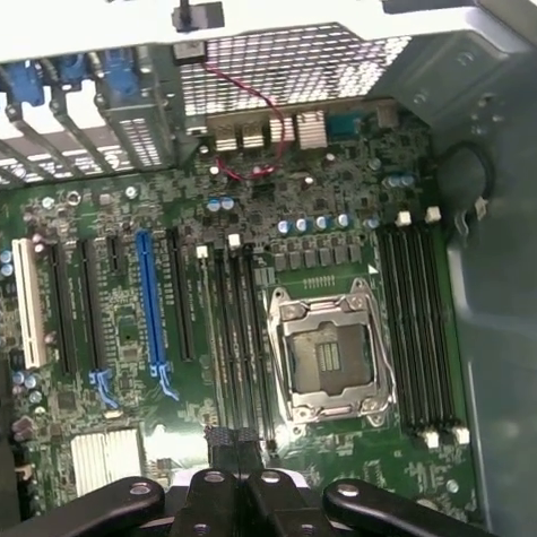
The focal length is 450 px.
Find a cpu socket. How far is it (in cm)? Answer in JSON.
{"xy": [332, 370], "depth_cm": 30.8}
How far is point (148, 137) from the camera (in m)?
0.25
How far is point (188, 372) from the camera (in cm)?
31.0
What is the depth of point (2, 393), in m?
0.29
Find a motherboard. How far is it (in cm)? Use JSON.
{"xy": [167, 305], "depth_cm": 31.2}
